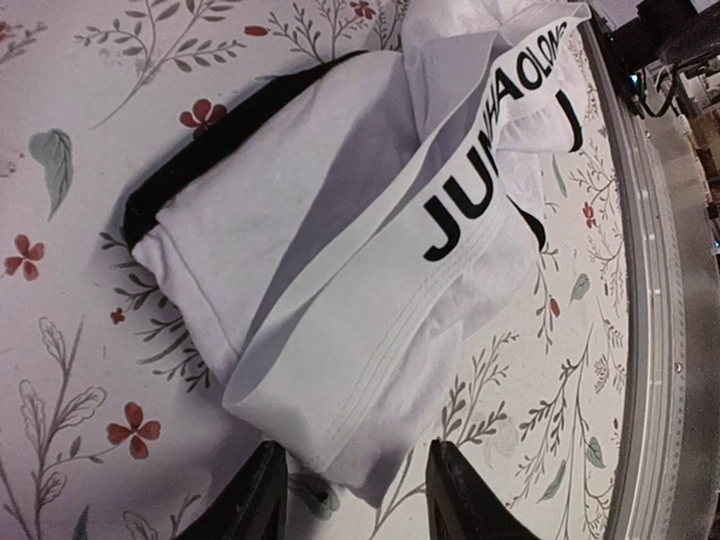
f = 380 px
Is the spot at pixel (118,473) nearer the camera than the spot at pixel (350,171), or is it the reverse? -> The spot at pixel (118,473) is closer to the camera.
what's the gap in depth from the spot at pixel (196,404) to the spot at pixel (477,331)
Give it in cm. -> I'd say 5.4 cm.
Can you tell how far the spot at pixel (415,498) is from the camera? Give it in cm. -> Its depth is about 11.5 cm.
How far does the camera sit from the spot at pixel (603,113)? Give it in cm. -> Roughly 29.1 cm from the viewpoint.
Tell me the distance from the viewpoint to the spot at pixel (412,296). Give it in cm. -> The spot at pixel (412,296) sits about 11.0 cm away.
The spot at pixel (603,113) is how far from the spot at pixel (415,498)? Give it in cm. -> Somewhere around 35.5 cm.
I want to know how far the spot at pixel (196,404) is from the spot at pixel (350,171). Give it in cm. -> Approximately 8.0 cm.
